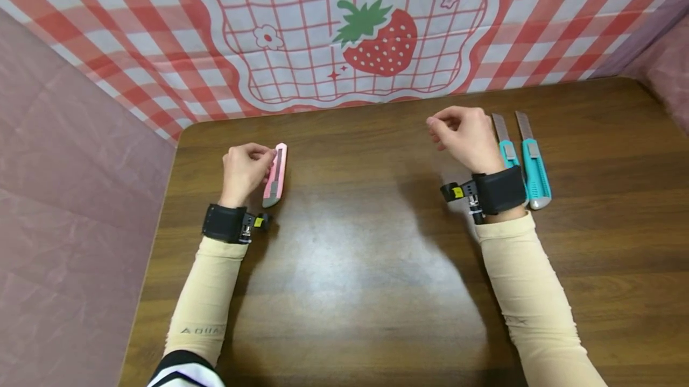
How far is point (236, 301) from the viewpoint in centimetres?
43.6

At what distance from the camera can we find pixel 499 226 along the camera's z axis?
33.0 centimetres

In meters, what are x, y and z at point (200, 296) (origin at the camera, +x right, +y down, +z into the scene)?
(-0.189, 0.157, 0.358)

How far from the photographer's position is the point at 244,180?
15.92 inches

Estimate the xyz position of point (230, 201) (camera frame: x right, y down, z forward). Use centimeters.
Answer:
(-15.9, 1.5, 38.3)

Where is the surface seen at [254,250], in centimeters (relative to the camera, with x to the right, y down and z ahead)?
(-15.1, 11.7, 47.3)

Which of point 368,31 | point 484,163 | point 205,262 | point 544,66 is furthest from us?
point 544,66

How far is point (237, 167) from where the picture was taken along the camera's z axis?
40.7cm

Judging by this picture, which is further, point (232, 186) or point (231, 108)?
point (231, 108)

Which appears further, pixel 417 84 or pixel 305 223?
pixel 417 84

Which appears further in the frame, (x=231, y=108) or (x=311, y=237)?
(x=231, y=108)

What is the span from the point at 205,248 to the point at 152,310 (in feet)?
0.586

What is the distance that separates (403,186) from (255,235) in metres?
0.295

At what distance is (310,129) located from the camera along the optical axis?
1.913 ft

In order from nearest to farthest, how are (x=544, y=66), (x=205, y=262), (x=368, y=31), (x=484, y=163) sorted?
(x=484, y=163)
(x=205, y=262)
(x=368, y=31)
(x=544, y=66)

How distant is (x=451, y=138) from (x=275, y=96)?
383 mm

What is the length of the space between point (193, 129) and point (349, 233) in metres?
0.458

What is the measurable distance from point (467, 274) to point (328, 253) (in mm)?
229

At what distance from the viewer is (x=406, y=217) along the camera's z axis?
469mm

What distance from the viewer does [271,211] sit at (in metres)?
0.502

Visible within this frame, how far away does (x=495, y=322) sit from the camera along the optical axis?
0.391m

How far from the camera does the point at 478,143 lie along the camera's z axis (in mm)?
334

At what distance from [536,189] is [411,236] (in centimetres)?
23.6
